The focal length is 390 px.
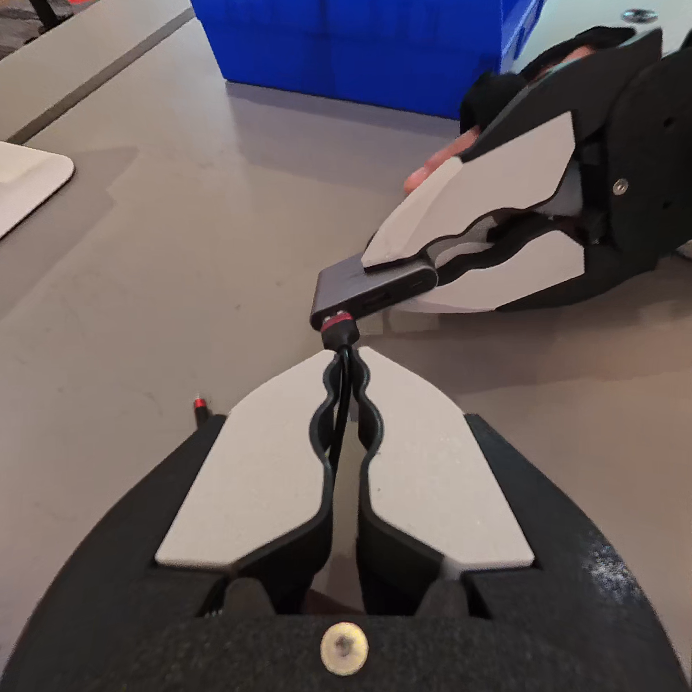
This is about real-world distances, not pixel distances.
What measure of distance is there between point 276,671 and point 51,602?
3.7 centimetres

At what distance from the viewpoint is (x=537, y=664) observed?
44mm

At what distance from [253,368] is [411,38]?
0.287 metres

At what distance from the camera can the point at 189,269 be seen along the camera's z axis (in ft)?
0.929

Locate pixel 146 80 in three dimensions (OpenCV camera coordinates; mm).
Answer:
(-218, -287, 454)

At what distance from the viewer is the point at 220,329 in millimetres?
250

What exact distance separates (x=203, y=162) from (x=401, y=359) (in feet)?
0.871

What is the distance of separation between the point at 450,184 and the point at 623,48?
0.068m

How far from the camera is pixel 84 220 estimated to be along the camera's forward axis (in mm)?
326

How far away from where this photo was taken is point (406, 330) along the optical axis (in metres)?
0.237

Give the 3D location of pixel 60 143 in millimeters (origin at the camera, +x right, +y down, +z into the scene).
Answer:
(-274, -192, 394)

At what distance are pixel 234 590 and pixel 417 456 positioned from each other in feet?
0.143

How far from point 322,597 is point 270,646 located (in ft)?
0.447

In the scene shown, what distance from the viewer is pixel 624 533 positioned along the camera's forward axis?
0.164 m

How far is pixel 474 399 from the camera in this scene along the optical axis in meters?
0.207

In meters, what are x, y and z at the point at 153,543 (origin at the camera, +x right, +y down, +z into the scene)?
(-0.033, 0.034, 0.063)

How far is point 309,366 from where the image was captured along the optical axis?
0.374 ft

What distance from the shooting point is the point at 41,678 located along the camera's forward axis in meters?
0.046
